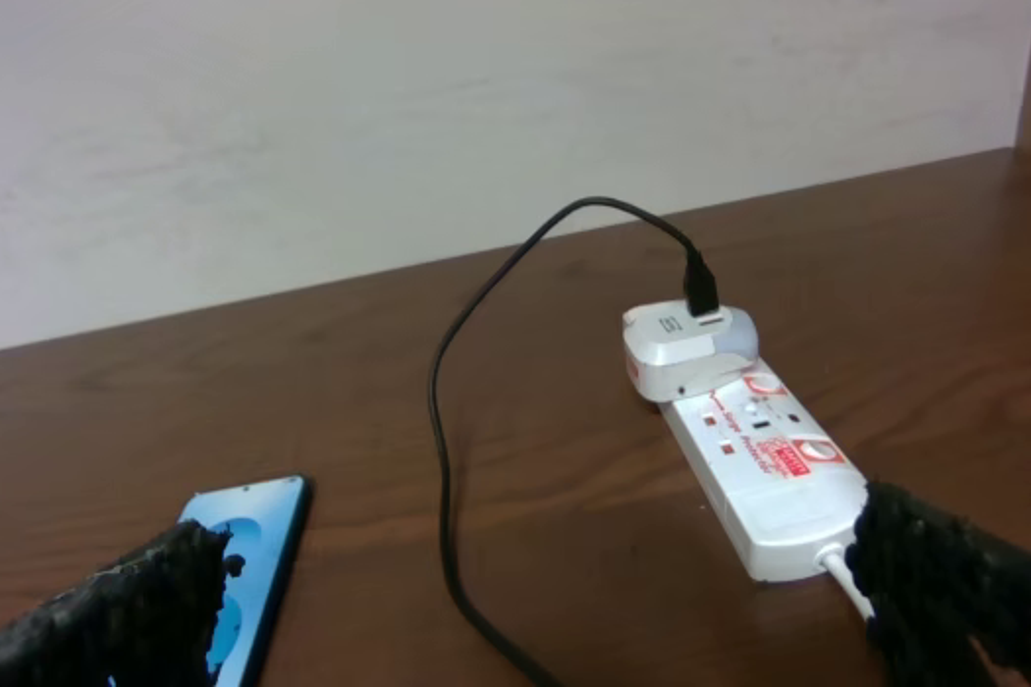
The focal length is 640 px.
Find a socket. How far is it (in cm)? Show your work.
Position in the image: (755, 452)
Edges: (711, 504), (832, 439)
Size in the image = sqrt((832 - 711)^2 + (504 - 439)^2) = 137 px
Physical size: about 6.8 cm
Distance from the camera = focal length * physical size / size in the image = 640 * 6.8 / 137 = 31.8 cm
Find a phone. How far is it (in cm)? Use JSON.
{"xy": [256, 540], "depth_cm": 33.0}
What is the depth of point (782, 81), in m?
0.569
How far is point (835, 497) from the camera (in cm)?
27.5
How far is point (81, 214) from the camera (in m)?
0.561
